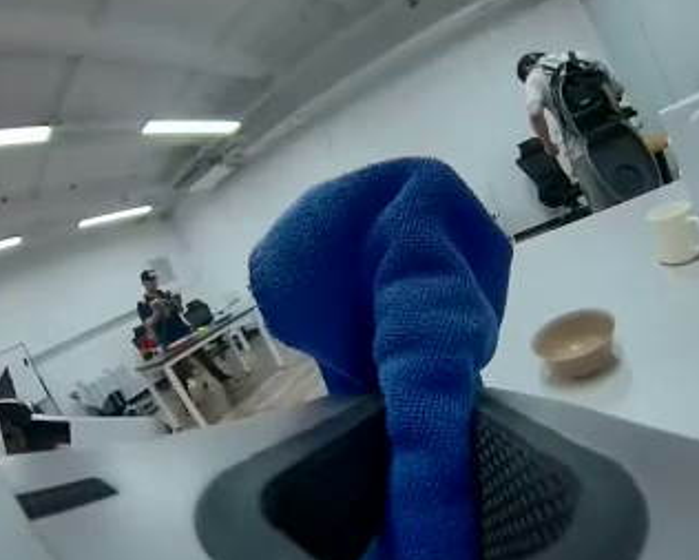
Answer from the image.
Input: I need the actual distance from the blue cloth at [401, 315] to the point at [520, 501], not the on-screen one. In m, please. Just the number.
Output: 0.06
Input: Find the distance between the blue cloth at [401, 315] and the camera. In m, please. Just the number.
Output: 0.10
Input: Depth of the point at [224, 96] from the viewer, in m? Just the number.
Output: 4.14
